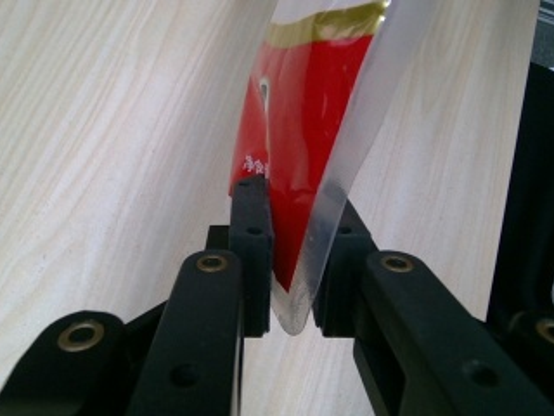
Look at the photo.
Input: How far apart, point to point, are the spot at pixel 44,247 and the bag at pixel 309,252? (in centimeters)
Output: 19.1 centimeters
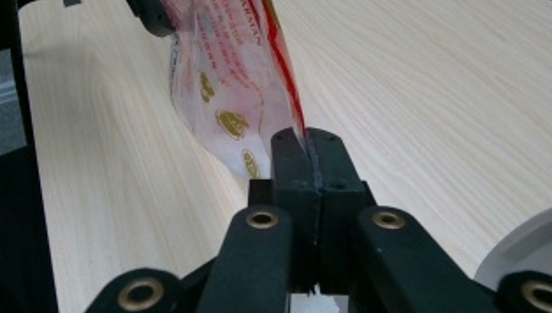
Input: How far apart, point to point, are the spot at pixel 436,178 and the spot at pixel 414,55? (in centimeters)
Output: 15.5 centimeters
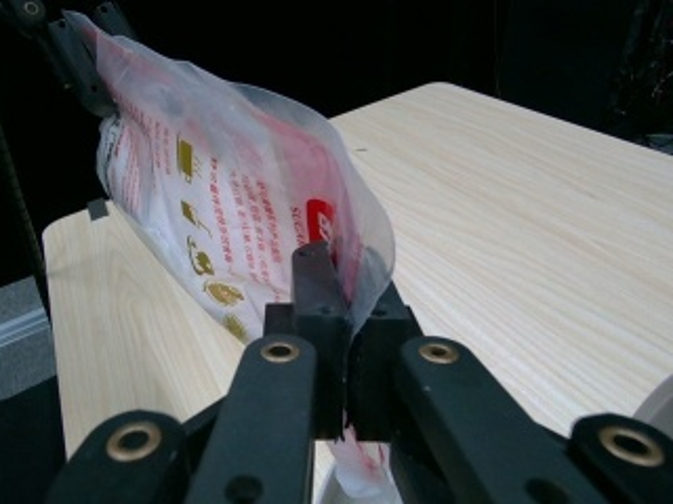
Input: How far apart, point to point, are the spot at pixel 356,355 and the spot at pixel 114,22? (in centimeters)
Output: 20.3 centimeters
